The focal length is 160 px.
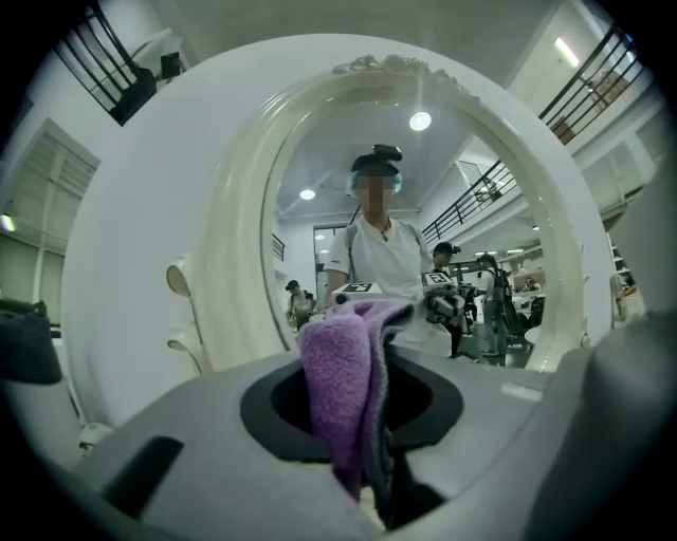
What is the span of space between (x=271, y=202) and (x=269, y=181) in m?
0.024

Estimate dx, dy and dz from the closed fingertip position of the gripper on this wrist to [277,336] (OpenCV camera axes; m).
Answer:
(-0.057, -0.001, 0.003)

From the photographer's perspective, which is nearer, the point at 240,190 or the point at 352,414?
the point at 352,414

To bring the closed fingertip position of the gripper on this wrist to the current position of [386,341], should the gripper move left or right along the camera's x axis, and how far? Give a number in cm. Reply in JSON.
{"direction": "right", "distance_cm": 2.0}

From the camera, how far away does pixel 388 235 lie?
61.9cm

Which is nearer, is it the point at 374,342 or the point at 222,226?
the point at 374,342

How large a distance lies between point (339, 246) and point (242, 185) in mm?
506

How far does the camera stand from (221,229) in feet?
0.356

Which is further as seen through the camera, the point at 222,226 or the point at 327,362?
the point at 222,226

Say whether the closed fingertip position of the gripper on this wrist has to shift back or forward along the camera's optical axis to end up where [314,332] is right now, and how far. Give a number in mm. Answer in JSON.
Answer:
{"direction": "back", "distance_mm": 36}

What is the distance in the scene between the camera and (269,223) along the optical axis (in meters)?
0.142

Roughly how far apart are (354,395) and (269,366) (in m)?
0.046

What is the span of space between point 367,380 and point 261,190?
0.174m

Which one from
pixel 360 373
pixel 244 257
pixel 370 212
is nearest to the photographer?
pixel 360 373

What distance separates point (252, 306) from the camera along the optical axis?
0.107 metres

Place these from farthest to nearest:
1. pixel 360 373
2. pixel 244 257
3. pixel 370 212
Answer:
1. pixel 370 212
2. pixel 244 257
3. pixel 360 373

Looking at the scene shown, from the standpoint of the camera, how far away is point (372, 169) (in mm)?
530

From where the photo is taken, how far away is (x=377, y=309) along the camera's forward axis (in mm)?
102

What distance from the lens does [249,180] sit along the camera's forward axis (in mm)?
128

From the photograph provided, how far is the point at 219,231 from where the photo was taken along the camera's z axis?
108mm

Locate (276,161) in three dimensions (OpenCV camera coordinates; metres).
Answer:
(-0.074, -0.122, 0.153)

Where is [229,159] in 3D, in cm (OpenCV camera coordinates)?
(-11.3, -11.0, 12.1)

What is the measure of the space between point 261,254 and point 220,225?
4.2 cm

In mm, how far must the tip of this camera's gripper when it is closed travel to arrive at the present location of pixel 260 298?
77

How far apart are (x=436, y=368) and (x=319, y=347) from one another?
0.188 feet

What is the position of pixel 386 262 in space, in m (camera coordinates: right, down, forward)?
(0.167, -0.024, 0.587)

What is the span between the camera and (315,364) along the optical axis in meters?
0.070
